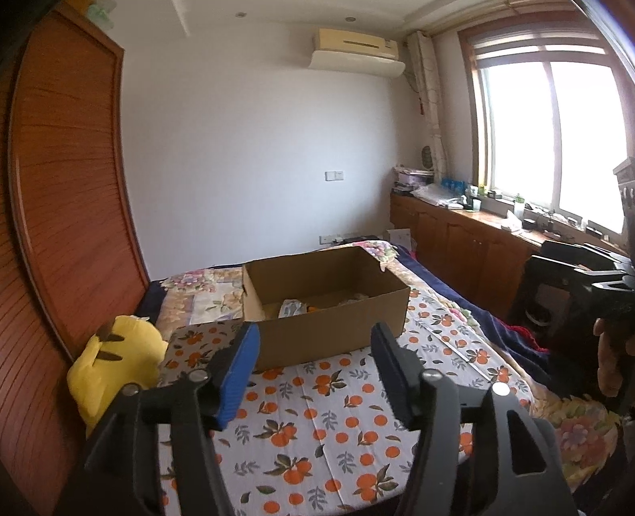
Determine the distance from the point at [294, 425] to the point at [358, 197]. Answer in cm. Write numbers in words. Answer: two hundred twenty centimetres
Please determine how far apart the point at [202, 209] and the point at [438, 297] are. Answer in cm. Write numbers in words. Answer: one hundred eighty-nine centimetres
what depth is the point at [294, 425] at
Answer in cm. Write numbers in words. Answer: thirty-one centimetres
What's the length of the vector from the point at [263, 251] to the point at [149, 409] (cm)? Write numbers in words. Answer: two hundred twenty-three centimetres
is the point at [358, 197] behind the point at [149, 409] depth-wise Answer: yes
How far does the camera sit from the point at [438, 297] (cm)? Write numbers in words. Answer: one hundred two centimetres
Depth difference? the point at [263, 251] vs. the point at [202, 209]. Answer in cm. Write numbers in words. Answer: thirty-one centimetres
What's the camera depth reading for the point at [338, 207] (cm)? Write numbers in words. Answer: two hundred twenty-eight centimetres
